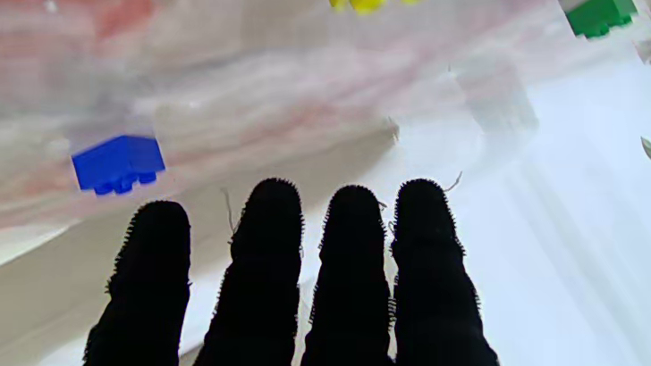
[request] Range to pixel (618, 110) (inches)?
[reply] 29.1 inches
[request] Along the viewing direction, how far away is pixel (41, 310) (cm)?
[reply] 40.2 centimeters
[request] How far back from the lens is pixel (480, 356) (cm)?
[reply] 9.8 centimeters
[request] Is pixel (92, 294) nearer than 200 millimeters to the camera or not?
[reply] no
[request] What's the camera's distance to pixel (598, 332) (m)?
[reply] 0.621 meters
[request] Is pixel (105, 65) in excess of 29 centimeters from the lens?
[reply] no
